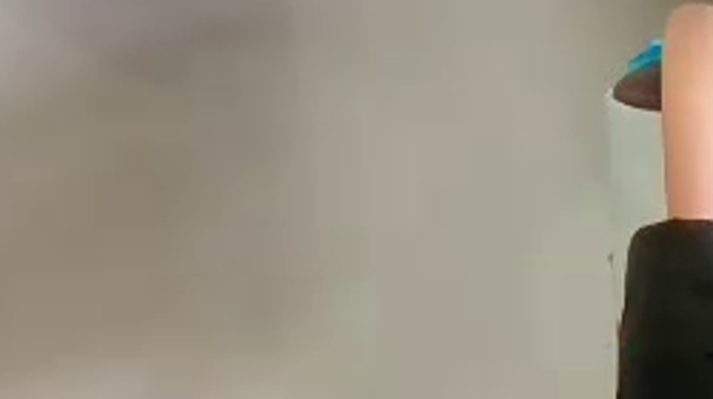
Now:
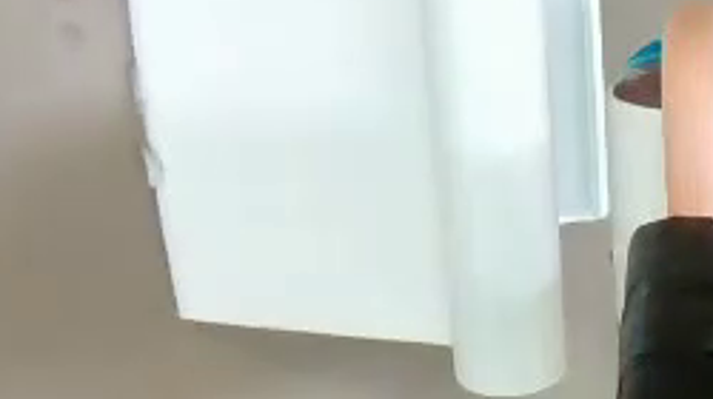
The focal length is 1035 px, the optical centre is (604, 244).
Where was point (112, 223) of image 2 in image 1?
out of view
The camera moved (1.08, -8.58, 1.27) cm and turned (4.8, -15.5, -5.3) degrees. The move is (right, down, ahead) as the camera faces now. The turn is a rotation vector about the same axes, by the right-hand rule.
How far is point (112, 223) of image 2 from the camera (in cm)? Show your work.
Same point in image 1: out of view, so can't triangulate
Depth by eye ≈ 24.8 cm
